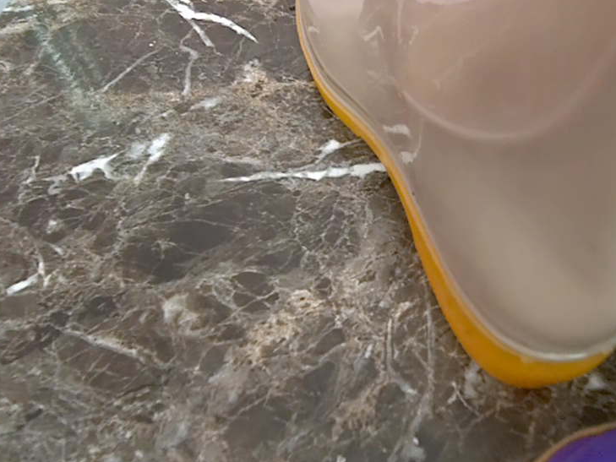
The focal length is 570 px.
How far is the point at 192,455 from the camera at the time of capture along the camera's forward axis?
18.7cm

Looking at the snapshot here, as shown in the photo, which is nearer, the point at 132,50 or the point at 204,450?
the point at 204,450

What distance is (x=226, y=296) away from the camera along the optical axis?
0.713 feet

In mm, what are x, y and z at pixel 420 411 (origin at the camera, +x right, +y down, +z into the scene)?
(37, 53, 178)

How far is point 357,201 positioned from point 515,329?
0.316 feet

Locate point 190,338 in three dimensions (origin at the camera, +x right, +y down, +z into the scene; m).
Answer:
(-0.039, 0.035, 0.211)

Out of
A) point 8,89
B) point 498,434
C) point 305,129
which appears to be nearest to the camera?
point 498,434

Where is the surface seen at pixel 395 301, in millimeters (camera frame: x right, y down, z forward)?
(33, 23, 201)

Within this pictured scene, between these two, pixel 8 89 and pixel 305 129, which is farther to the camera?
pixel 8 89

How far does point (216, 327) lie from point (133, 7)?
210 millimetres

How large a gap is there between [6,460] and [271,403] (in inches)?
3.28

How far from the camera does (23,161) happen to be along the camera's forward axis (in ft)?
0.92

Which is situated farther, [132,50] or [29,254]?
[132,50]

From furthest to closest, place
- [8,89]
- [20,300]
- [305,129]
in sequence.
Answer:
1. [8,89]
2. [305,129]
3. [20,300]

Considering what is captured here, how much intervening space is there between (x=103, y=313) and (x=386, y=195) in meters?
0.11

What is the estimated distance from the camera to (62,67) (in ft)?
1.04

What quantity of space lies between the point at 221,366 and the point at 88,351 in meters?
0.05

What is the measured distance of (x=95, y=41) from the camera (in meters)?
0.33

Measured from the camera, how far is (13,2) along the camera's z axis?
363 millimetres

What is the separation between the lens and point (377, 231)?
22.1 centimetres

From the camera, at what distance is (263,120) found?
0.881 feet

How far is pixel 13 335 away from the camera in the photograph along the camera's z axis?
0.23m

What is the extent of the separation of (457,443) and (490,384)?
0.02 m
